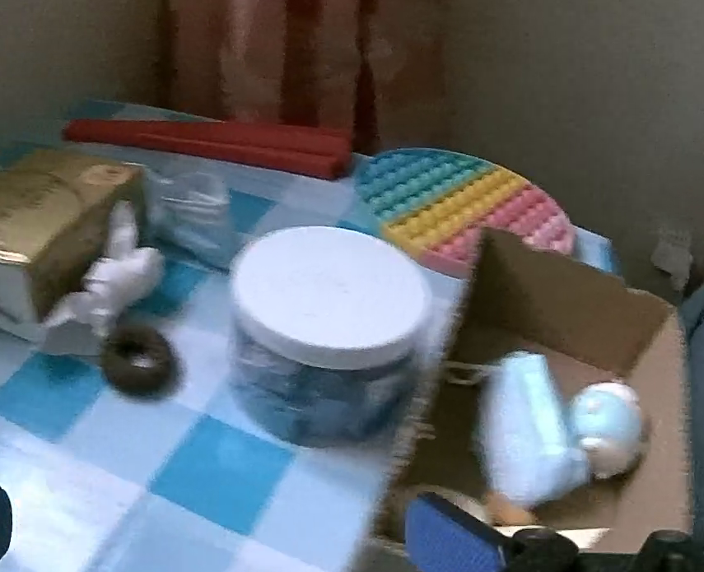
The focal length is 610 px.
I wonder if the blue face mask at [529, 437] is further away from the camera than the rainbow pop mat at [470, 207]. (Y/N)
Answer: N
what is distance between the white-lidded jar at [328, 299] and the spot at [176, 521]
(Unit: cm)
Answer: ~12.8 cm
Say which is more distant from the camera: the cardboard box at [577, 314] or the white-lidded jar at [328, 299].
Answer: the cardboard box
How far is the spot at [413, 128] from me, looking through this camera? (Unit: cm)
Answer: ~110.1 cm
The gold box at [42, 207] is how far from the camera? (Unit: cm)
Answer: ~34.2 cm
Please tell me the depth of the small white plush toy at [114, 281] as seen from the camera. (Unit: cm)
Answer: ~34.0 cm
Of the round pale-blue plush at [606, 425] and the red stick at [216, 134], which sits deeper in the scene?
Answer: the red stick
Depth-wise, the spot at [514, 216] or the spot at [529, 43]: which comes first?
Answer: the spot at [514, 216]
